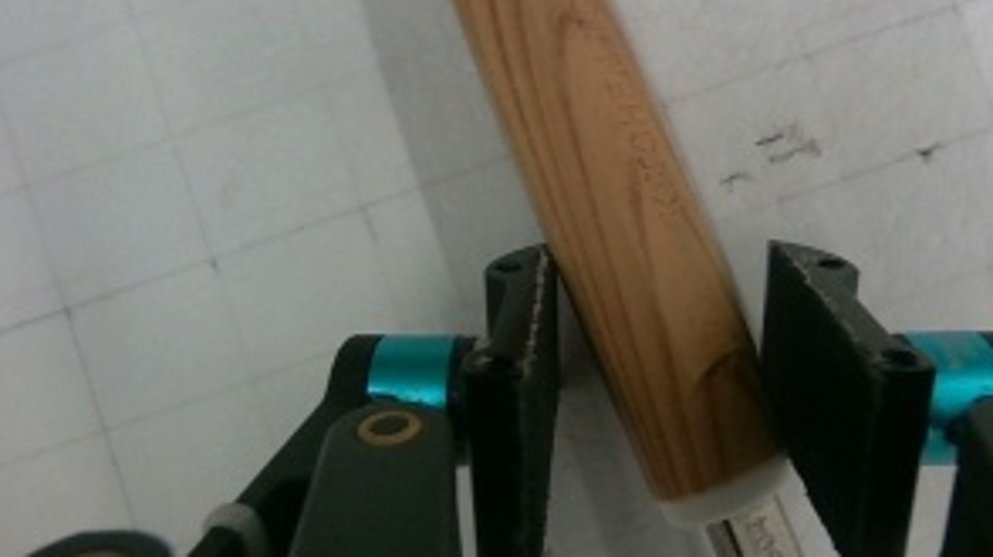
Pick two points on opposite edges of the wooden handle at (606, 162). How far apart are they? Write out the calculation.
Real size ~ 1.9 cm
Edge pixels: (532, 193), (666, 138)
Apparent size = sqrt((666 - 532)**2 + (193 - 138)**2) = 145 px
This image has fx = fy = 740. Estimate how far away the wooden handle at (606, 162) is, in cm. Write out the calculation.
Depth = focal length * real size / apparent size = 740 * 1.9 / 145 = 9.7 cm
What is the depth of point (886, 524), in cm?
6.9
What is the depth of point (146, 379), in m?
0.111
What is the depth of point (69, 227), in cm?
11.2
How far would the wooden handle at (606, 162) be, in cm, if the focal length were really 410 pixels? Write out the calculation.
Depth = focal length * real size / apparent size = 410 * 1.9 / 145 = 5.4 cm
